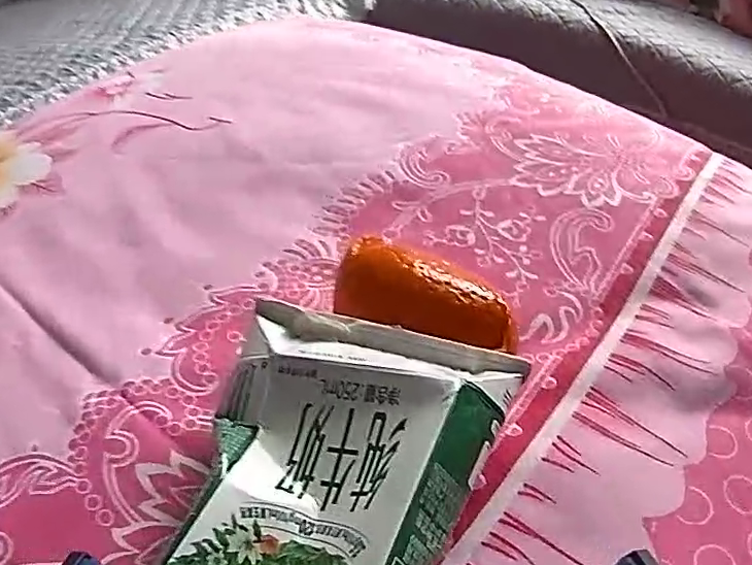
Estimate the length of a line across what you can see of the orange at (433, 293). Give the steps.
Physical size: about 5.4 cm
Endpoints: (337, 270), (512, 312)
Size in the image = sqrt((512 - 337)^2 + (312 - 270)^2) = 180 px
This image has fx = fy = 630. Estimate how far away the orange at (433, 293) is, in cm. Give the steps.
Depth = focal length * physical size / size in the image = 630 * 5.4 / 180 = 18.9 cm
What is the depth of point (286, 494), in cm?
13.9
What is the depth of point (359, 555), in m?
0.13
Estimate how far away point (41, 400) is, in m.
0.20
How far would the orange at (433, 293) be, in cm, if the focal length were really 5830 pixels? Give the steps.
Depth = focal length * physical size / size in the image = 5830 * 5.4 / 180 = 174.9 cm
